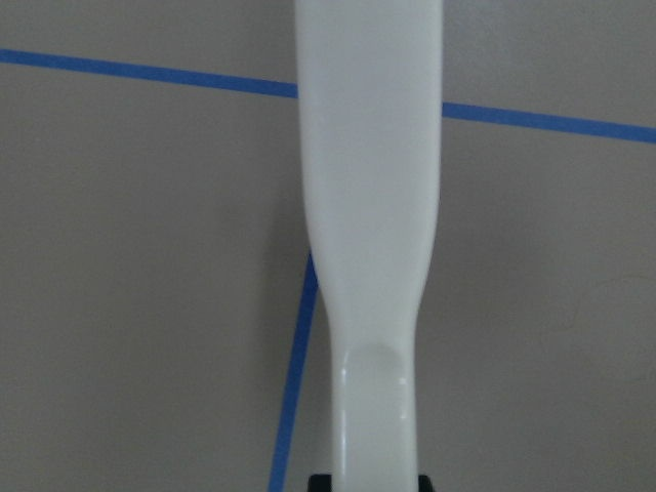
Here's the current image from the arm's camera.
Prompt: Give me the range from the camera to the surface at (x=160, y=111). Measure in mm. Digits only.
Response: 334

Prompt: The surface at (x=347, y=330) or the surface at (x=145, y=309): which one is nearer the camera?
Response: surface at (x=347, y=330)

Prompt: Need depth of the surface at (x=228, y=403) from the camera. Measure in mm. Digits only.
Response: 325

